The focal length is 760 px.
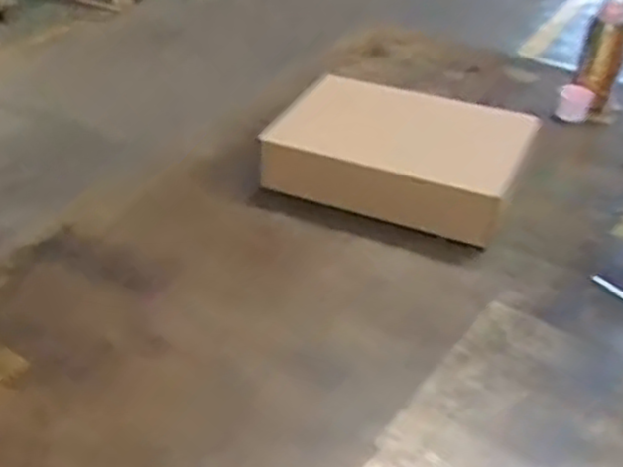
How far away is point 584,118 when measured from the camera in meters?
1.347

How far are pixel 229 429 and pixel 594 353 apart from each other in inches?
16.90

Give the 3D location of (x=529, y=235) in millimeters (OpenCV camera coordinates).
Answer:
(293, 5, 1066)

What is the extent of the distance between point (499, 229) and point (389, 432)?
0.381 metres

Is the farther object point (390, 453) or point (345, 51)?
point (345, 51)

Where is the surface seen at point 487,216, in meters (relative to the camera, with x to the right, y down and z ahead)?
(0.230, -0.020, 1.032)

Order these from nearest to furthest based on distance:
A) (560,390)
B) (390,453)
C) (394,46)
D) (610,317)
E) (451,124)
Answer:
(390,453) → (560,390) → (610,317) → (451,124) → (394,46)

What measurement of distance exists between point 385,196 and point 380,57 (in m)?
0.549

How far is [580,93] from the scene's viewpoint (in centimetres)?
131.2

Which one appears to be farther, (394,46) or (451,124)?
(394,46)

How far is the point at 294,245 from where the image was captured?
100.7 cm

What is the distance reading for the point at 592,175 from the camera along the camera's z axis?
119.0 centimetres

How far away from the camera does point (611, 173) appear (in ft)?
3.934

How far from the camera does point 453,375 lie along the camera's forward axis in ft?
2.838

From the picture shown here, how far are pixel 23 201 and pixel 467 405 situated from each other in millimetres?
1918

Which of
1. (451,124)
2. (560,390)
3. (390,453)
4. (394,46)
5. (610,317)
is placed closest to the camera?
(390,453)

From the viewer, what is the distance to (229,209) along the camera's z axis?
1118 mm

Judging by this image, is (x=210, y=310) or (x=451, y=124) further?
(x=451, y=124)

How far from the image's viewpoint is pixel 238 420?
801 mm

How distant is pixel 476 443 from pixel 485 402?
6.4 cm

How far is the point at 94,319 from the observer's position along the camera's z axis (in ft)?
2.930

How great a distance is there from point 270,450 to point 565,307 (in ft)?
1.388

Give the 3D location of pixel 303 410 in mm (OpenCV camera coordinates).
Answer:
(-9, 193, 813)
